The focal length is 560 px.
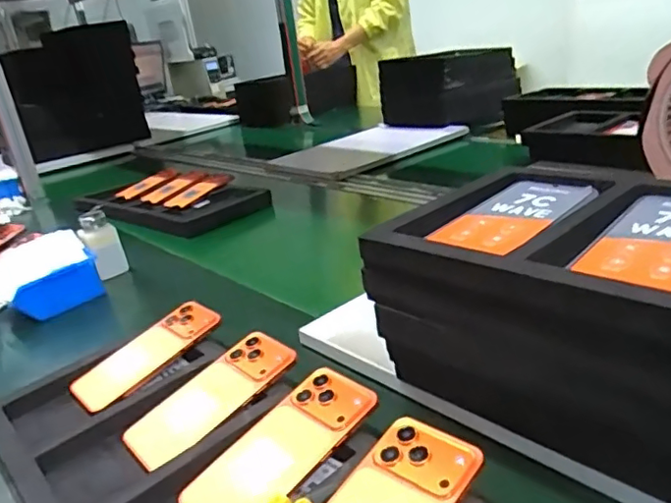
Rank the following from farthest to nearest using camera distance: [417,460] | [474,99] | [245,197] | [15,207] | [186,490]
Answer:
[474,99] → [15,207] → [245,197] → [186,490] → [417,460]

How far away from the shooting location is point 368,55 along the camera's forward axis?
90.10 inches

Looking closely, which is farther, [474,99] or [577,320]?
[474,99]

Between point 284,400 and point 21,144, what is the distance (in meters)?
1.35

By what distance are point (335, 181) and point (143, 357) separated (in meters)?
0.74

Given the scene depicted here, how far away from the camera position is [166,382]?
0.57 m

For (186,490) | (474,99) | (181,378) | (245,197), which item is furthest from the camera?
(474,99)

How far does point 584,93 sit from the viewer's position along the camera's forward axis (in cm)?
140.3

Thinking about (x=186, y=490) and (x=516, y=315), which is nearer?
(x=516, y=315)

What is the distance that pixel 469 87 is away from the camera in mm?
1620

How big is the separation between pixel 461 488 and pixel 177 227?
0.85 m

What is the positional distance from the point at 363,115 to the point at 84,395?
1.84 m

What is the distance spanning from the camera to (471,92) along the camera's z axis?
1.63m

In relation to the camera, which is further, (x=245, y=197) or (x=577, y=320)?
(x=245, y=197)

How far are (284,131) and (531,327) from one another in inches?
69.30

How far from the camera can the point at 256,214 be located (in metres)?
1.18

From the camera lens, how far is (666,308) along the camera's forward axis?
289mm

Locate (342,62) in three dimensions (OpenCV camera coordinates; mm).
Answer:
(28, -766, 2283)

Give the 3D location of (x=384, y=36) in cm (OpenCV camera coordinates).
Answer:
(19.6, -85.5, 224.7)

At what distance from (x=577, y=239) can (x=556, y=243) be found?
0.02 meters

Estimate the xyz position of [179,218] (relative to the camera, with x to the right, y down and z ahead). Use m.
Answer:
(-0.308, -0.065, 1.113)

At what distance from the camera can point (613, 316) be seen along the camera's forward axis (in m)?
0.31

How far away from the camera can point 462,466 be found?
1.259ft
